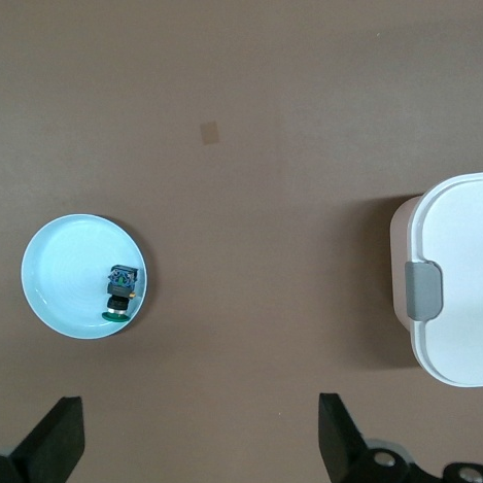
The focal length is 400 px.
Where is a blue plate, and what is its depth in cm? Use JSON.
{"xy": [71, 254], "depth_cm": 58.9}
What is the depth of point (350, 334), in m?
0.593
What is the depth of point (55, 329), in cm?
58.8
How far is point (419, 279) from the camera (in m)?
0.427
